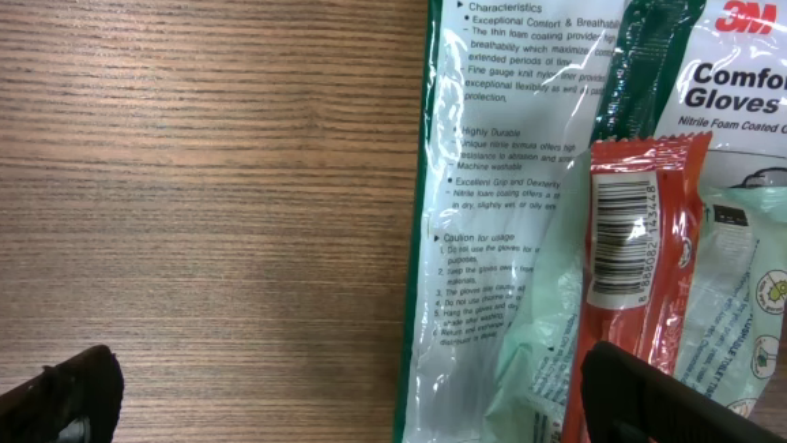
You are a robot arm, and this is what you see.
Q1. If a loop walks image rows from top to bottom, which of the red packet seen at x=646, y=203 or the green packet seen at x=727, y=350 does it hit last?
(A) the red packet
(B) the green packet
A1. (B) the green packet

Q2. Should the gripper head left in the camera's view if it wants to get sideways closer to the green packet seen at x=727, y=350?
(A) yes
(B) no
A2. (B) no

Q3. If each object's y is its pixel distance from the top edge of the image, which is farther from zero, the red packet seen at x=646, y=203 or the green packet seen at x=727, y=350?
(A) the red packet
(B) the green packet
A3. (B) the green packet

